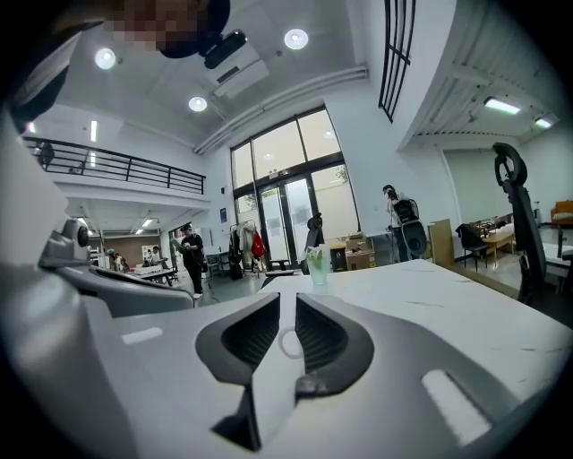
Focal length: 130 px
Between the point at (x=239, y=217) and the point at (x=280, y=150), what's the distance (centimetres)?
around 243.9 centimetres
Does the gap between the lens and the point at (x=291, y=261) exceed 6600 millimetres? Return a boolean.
false
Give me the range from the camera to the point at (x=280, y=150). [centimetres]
around 362.9 centimetres
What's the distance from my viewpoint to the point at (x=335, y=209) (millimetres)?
around 3085 millimetres
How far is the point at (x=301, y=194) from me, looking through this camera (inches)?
around 135.0 inches
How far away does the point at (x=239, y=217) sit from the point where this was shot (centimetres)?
around 423.5 centimetres
